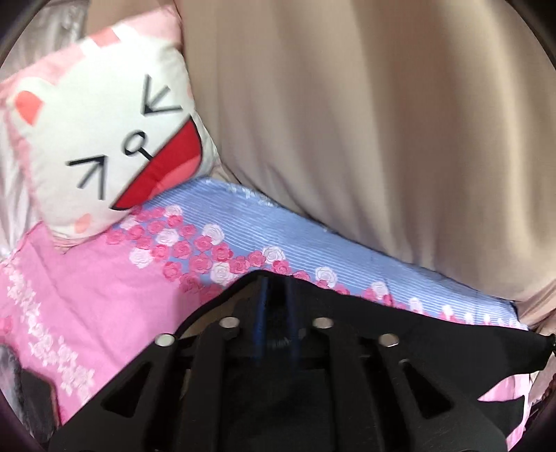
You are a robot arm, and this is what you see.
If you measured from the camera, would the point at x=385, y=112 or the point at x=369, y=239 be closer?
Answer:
the point at x=385, y=112
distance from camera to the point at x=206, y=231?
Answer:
It's about 32.7cm away.
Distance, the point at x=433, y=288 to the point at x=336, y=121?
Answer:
Somewhere around 38.3cm.
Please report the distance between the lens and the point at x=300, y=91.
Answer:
21.0cm from the camera.
